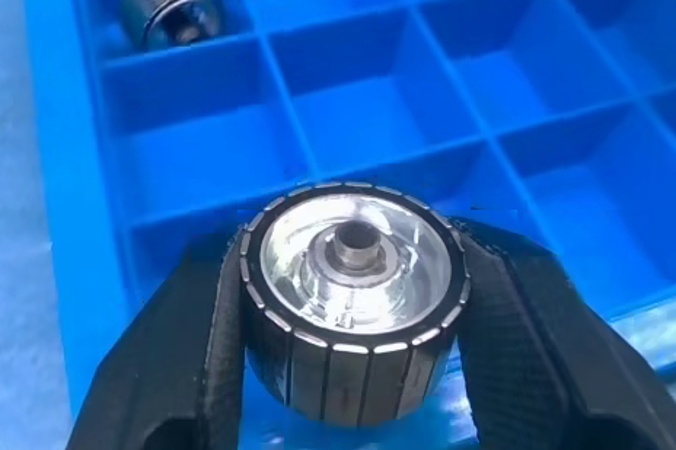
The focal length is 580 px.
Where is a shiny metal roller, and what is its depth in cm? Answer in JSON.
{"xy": [357, 281], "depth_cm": 8.8}
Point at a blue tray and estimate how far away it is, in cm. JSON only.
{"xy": [583, 131], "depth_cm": 17.4}
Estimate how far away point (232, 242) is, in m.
0.092
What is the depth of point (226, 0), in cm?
21.2
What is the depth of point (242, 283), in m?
0.088
